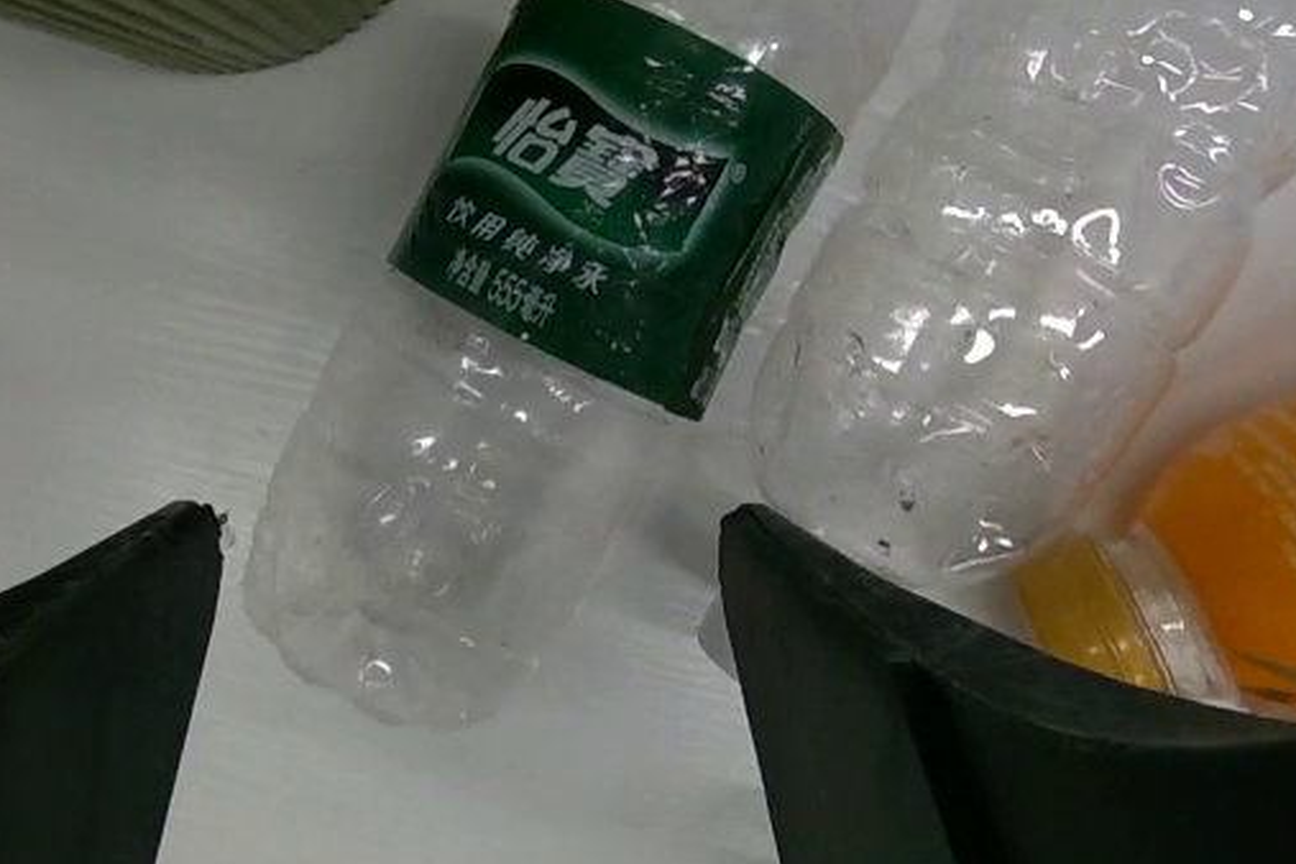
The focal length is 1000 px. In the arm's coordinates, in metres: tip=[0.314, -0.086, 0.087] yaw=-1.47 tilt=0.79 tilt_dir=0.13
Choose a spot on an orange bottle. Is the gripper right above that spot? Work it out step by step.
Orange bottle: pixel (1218, 581)
Spot straight below the gripper: (494, 454)
Error right in the image: about 0.133 m
Error up in the image: about -0.017 m
Image right, in the arm's axes = (cos(yaw), sin(yaw)) = (cos(-1.47), sin(-1.47)) = (0.101, -0.995)
Image up, in the arm's axes = (-sin(yaw), cos(yaw)) = (0.995, 0.101)
Move = error right * image right + error up * image up = 0.133 * (0.101, -0.995) + (-0.017) * (0.995, 0.101) = (-0.003, -0.134) m
Goal = tip + move = (0.314, -0.086) + (-0.003, -0.134) = (0.311, -0.220) m
Distance to move = sqrt((-0.003)^2 + (-0.134)^2) = 0.134 m
Lined up (within 0.02 m)? 0.134 >= 0.02, so no
